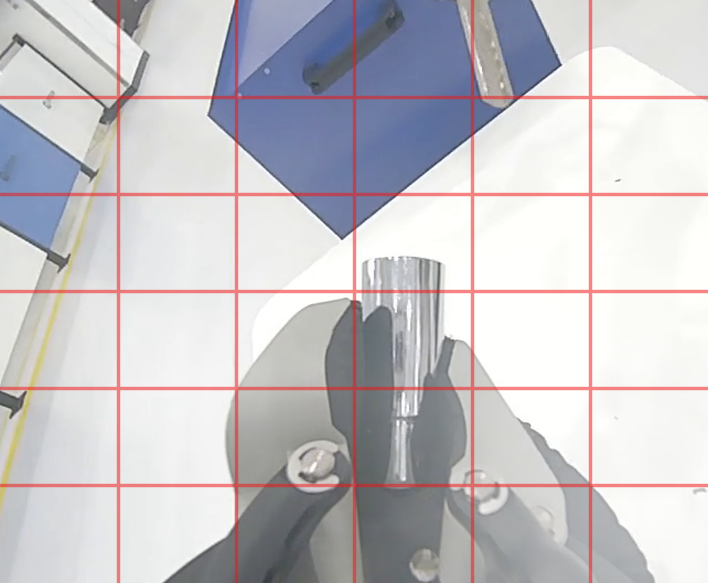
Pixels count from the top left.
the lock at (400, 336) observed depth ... 0.1 metres
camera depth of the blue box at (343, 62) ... 0.7 metres
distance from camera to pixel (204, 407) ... 1.9 metres
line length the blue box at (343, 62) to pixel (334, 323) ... 0.6 metres
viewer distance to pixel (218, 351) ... 2.1 metres
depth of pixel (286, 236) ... 2.2 metres
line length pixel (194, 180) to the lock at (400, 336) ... 3.5 metres
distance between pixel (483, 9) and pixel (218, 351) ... 2.1 metres
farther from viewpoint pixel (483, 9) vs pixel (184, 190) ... pixel (184, 190)
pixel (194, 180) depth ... 3.4 metres
